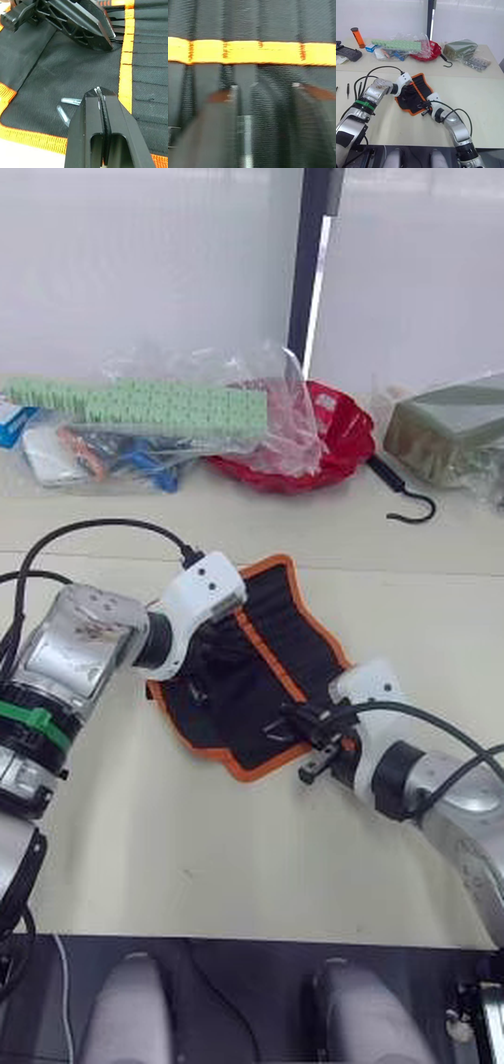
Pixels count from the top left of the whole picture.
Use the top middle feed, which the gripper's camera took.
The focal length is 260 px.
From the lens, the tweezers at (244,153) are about 10cm away.
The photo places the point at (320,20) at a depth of 12cm.
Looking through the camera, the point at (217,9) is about 11cm away.
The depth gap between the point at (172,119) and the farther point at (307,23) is 2cm.
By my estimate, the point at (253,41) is 11cm from the camera.
